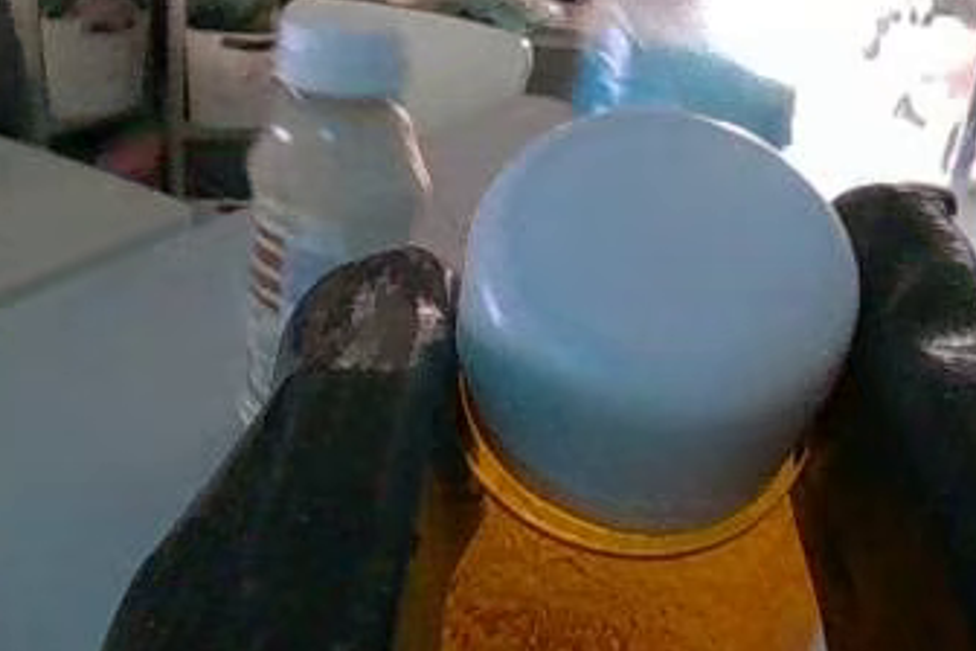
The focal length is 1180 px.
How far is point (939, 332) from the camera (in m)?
0.076
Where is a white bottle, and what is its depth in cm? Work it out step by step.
Position in the image: (335, 161)
Endpoints: (250, 208), (418, 212)
Size in pixels = √((418 − 250)² + (212 − 208)²) = 168 px
Real size ≈ 4.8 cm
Depth = focal length × real size ÷ size in pixels = 1180 × 4.8 ÷ 168 = 33.7 cm
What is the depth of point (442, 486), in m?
0.076
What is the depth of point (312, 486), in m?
0.066
